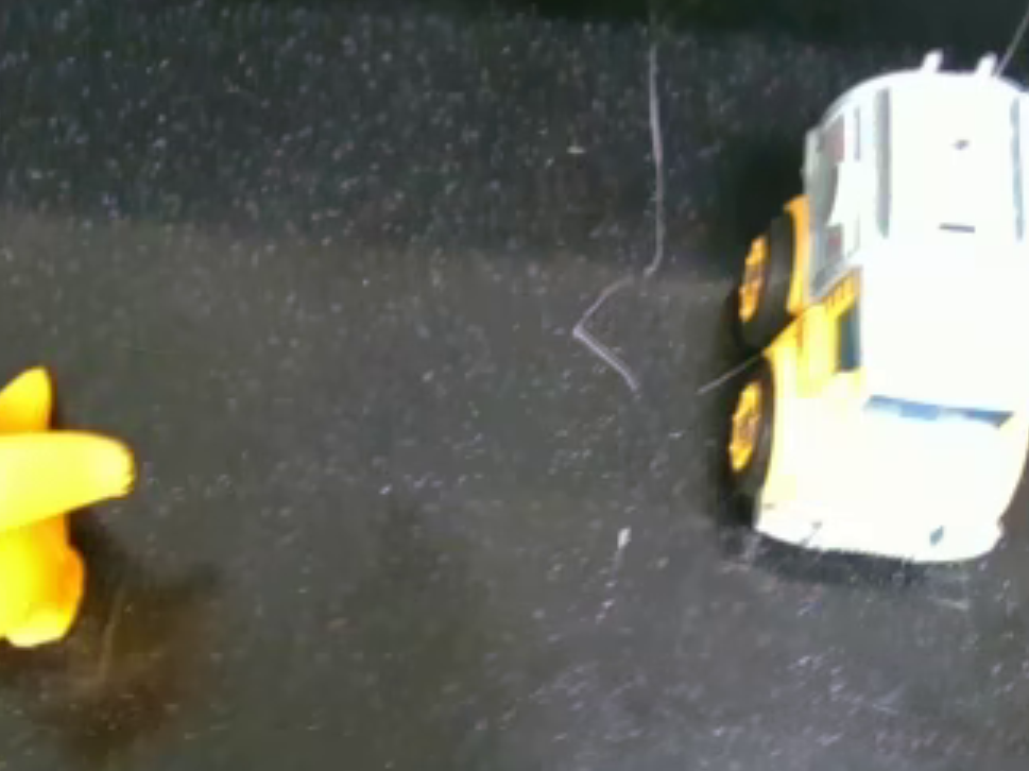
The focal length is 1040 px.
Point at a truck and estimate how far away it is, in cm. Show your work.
Location: (896, 320)
Edges: (871, 554), (923, 63)
Apparent size = √((923 − 871)² + (554 − 63)²) = 494 px
Physical size ≈ 11.3 cm
Depth = focal length × physical size ÷ apparent size = 1040 × 11.3 ÷ 494 = 23.8 cm
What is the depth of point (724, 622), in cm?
26.6
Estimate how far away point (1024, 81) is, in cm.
32.2
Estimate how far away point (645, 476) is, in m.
0.279
